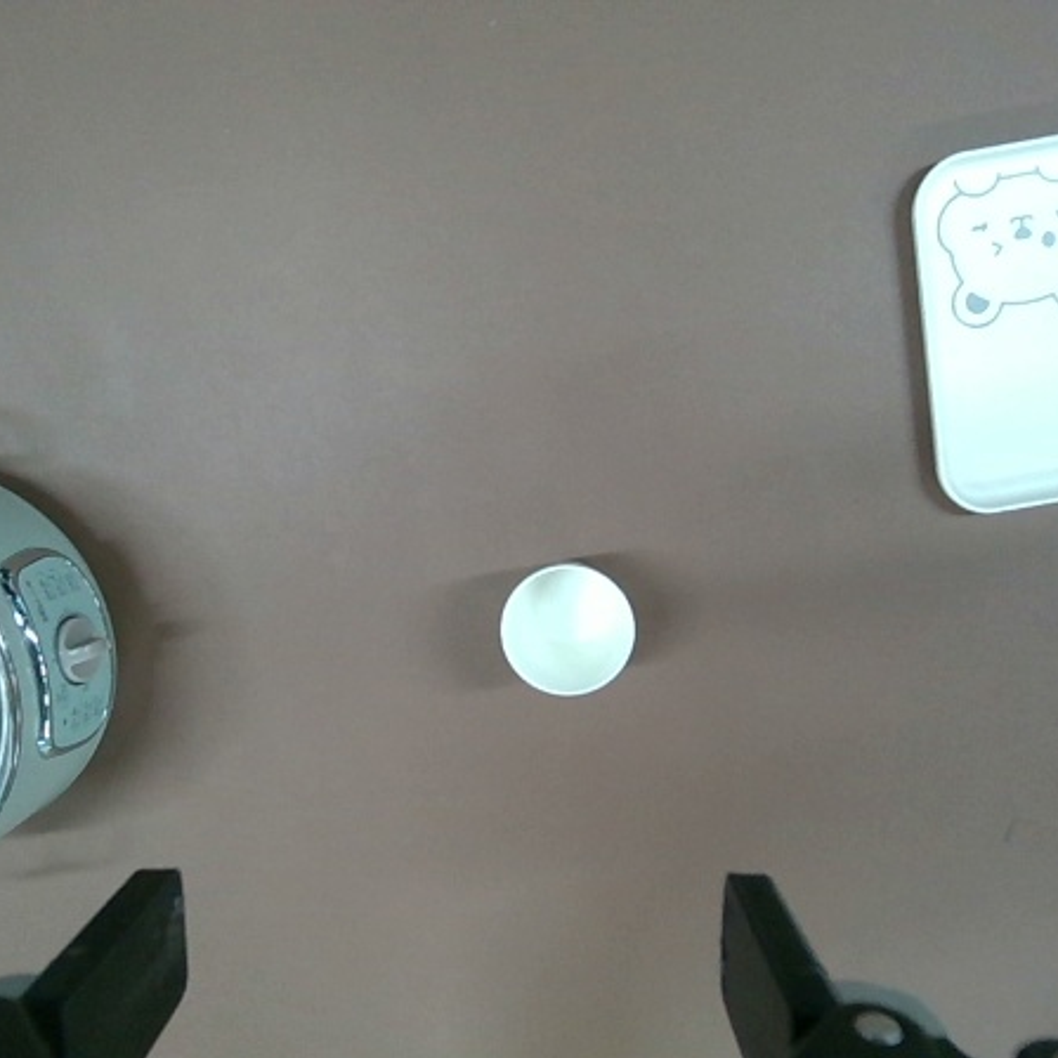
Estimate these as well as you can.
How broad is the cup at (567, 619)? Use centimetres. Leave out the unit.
7.6
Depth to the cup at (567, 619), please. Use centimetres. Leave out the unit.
52.9
